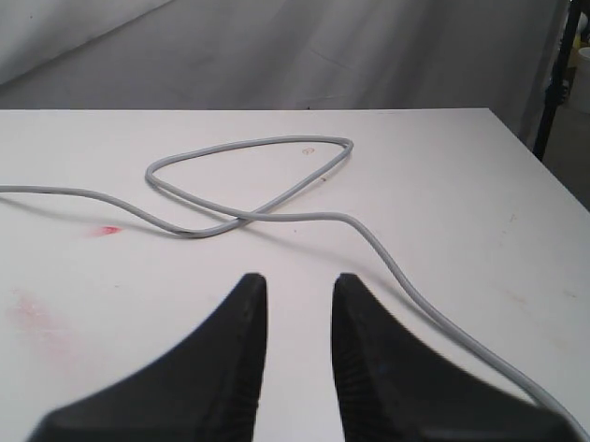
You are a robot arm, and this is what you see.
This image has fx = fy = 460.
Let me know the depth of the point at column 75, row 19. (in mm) 803
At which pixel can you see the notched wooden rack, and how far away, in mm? Not visible.
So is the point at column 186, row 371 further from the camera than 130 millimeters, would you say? No.
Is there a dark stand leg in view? Yes.
